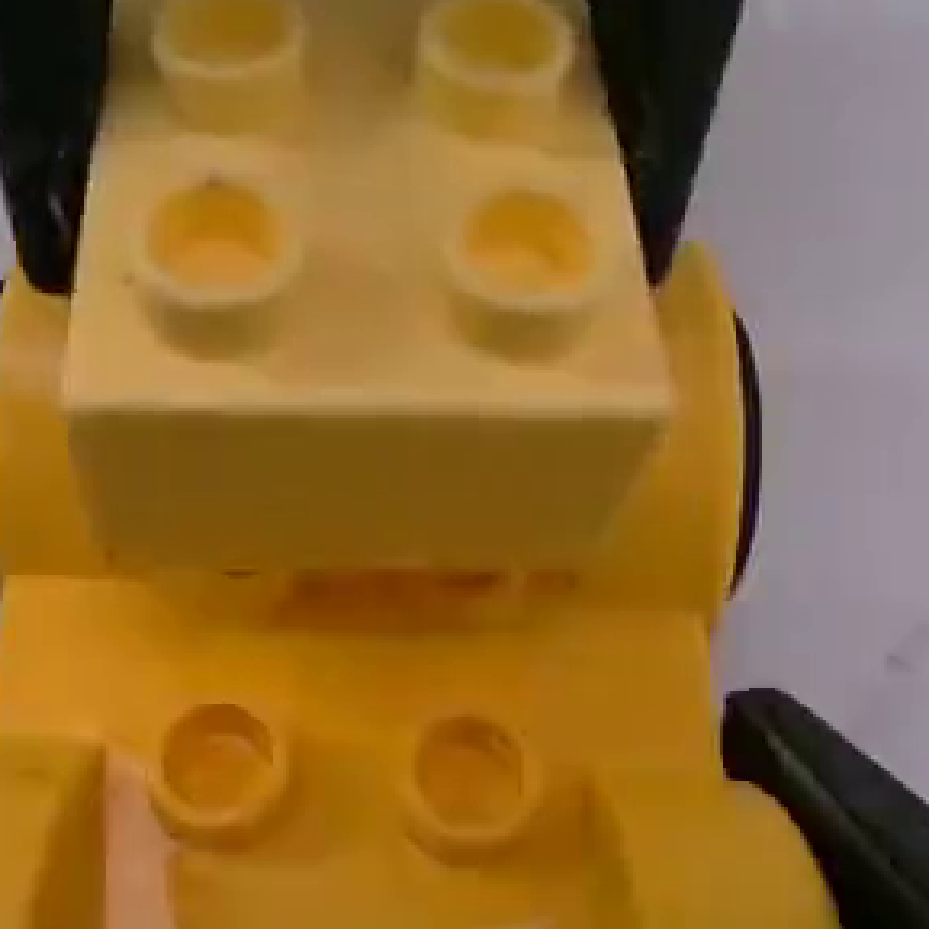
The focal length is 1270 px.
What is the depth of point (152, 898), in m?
0.079
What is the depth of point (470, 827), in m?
0.079
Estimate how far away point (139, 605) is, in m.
0.091
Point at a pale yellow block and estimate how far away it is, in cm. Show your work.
Location: (371, 474)
Edges: (78, 264), (647, 277)
Apparent span = √((647 − 78)² + (277 − 264)²) = 569 px
True span ≈ 3.2 cm
Depth = focal length × true span ÷ apparent span = 1270 × 3.2 ÷ 569 = 7.1 cm
